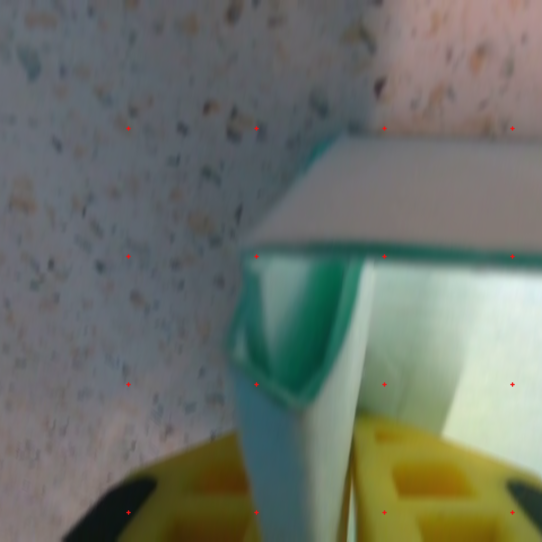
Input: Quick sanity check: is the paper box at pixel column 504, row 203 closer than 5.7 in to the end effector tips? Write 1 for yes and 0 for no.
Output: 1
